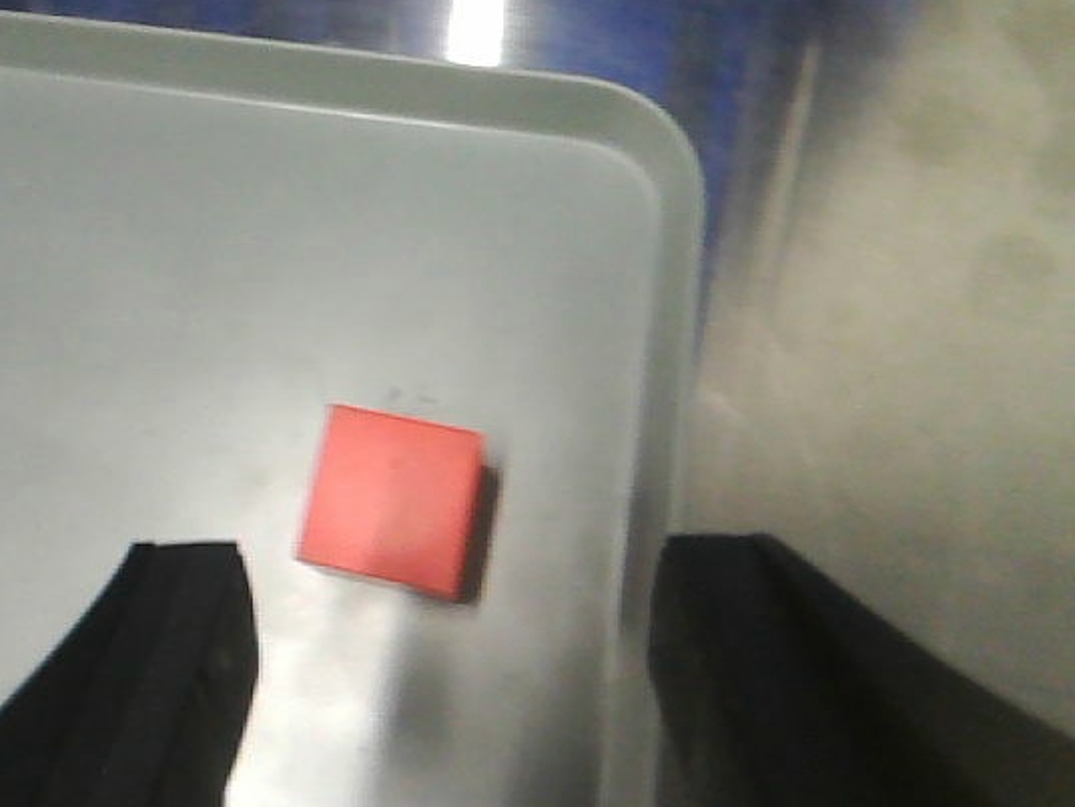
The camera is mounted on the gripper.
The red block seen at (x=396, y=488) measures 3cm across.
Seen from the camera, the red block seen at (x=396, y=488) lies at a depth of 21cm.
